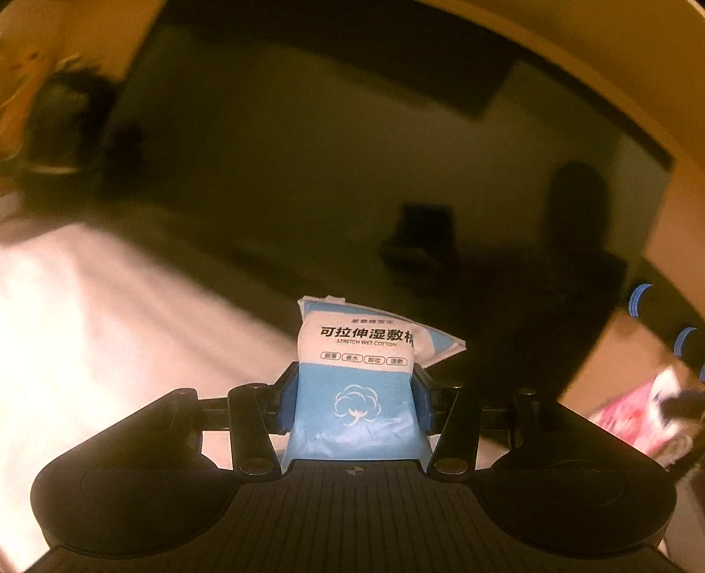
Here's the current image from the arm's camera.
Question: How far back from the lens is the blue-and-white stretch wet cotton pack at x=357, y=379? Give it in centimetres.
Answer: The depth is 11.3 cm.

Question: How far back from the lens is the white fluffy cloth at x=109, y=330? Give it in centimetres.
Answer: The depth is 27.6 cm.

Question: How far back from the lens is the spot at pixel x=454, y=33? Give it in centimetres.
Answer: The depth is 23.8 cm.

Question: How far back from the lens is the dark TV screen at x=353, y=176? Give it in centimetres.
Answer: The depth is 29.6 cm.

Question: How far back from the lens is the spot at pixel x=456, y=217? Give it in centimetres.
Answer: The depth is 29.0 cm.

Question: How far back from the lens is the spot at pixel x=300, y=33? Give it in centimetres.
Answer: The depth is 25.9 cm.

